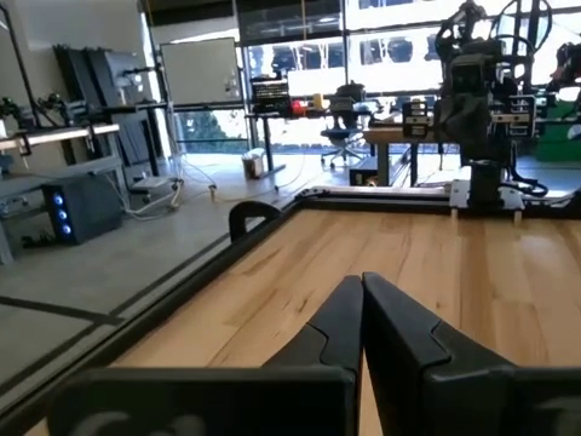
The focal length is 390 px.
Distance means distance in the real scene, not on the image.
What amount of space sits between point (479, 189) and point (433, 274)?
26.8 cm

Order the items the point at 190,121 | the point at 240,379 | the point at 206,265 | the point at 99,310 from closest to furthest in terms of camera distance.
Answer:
the point at 240,379 → the point at 206,265 → the point at 99,310 → the point at 190,121

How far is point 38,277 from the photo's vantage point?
288.3cm

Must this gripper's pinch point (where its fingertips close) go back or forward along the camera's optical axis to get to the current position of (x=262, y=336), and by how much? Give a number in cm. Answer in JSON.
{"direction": "forward", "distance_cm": 31.5}

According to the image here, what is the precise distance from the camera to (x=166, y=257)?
9.811 feet

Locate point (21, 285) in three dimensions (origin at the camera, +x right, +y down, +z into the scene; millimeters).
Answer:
(-1810, 455, 2779)

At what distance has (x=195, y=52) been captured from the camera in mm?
4438

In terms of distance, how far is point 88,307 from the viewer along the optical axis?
94.36 inches

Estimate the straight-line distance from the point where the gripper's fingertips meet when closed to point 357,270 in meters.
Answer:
0.443

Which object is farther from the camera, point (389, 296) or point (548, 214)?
point (548, 214)

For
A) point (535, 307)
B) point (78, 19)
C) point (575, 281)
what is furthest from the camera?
point (78, 19)

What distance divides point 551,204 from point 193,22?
16.984ft

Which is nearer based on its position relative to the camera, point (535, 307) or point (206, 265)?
point (535, 307)

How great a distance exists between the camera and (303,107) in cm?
433.4

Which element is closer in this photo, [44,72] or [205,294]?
[205,294]

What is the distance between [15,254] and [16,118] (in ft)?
3.690

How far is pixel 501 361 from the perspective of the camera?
0.189ft

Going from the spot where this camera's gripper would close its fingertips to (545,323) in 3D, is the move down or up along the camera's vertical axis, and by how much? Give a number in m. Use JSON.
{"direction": "down", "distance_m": 0.090}

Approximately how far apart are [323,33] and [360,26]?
1.375ft

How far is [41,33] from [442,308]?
4.998 m

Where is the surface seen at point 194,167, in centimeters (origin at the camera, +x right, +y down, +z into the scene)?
(-129.1, -68.0, 545.1)

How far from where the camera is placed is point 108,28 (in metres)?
4.736

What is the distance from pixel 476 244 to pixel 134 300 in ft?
7.312

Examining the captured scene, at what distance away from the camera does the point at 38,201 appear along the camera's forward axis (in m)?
3.790

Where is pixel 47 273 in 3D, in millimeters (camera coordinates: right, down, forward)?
(-1730, 396, 2937)

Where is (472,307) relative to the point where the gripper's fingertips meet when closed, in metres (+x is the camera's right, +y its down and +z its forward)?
(0.187, 0.081, 0.318)

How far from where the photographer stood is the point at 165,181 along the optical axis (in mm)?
4494
